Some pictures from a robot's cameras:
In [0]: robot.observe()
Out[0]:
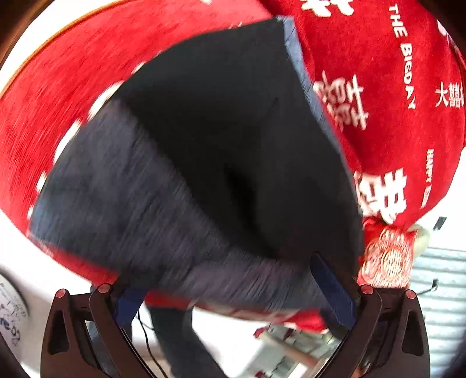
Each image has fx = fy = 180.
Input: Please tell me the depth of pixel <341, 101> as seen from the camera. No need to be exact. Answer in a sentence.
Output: Its depth is about 0.35 metres.
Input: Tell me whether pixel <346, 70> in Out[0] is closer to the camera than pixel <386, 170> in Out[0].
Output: Yes.
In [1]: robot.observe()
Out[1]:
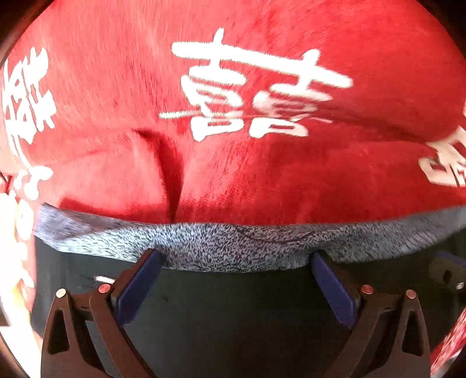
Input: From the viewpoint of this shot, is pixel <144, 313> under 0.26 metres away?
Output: Yes.
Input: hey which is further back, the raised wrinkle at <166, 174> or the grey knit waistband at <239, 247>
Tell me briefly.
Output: The raised wrinkle, by depth.
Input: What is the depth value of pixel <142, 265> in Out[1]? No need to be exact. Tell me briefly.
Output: Approximately 0.08 metres.
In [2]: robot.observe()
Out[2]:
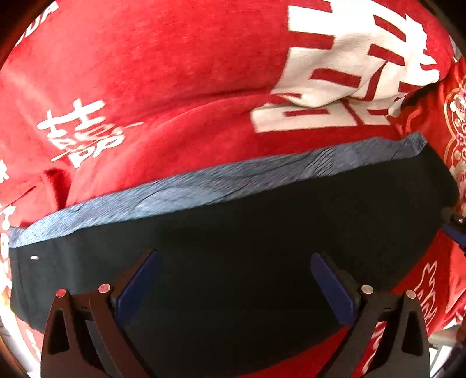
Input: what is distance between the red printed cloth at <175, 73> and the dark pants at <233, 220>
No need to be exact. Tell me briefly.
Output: Roughly 0.16 metres.
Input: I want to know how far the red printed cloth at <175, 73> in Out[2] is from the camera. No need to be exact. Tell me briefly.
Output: Around 0.14 metres.
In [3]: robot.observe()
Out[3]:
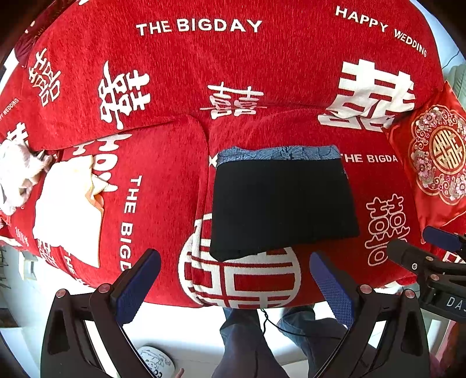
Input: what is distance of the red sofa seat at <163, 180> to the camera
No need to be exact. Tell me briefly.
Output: 0.43 metres.
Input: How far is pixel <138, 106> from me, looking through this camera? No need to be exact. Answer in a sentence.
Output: That's 0.43 metres.
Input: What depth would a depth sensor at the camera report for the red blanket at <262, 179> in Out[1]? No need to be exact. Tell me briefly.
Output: About 0.16 metres from the camera.
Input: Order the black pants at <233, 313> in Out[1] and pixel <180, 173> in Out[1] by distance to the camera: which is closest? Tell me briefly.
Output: The black pants at <233, 313> in Out[1], it seems.
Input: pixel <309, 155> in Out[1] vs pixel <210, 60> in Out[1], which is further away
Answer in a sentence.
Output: That would be pixel <309, 155> in Out[1].
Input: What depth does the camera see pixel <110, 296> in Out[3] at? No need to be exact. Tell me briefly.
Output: 0.06 metres or so.
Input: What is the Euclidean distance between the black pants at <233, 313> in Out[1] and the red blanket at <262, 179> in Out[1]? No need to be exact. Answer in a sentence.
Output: My estimate is 0.11 metres.
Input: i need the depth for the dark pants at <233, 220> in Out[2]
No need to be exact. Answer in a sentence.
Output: It's roughly 0.15 metres from the lens.
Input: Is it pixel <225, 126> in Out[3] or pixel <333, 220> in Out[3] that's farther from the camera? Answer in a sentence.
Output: Pixel <225, 126> in Out[3] is deeper.
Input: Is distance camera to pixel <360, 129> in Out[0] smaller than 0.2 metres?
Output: No.
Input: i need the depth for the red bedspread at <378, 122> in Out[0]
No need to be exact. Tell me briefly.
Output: Depth: 0.33 metres.
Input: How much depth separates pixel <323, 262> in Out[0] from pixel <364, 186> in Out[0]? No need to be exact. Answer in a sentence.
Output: That's about 0.45 metres.
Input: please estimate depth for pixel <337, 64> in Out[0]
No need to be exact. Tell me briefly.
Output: Maybe 0.28 metres.
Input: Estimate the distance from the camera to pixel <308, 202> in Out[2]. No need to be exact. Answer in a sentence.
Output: The depth is 0.15 metres.
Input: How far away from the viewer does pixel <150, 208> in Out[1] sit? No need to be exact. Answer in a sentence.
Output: I'd estimate 0.16 metres.
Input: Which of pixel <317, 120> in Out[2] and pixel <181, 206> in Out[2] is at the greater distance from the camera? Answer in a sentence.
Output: The farther one is pixel <317, 120> in Out[2].
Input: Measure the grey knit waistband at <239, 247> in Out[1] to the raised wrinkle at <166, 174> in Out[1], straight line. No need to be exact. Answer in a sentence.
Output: The distance is about 0.11 metres.
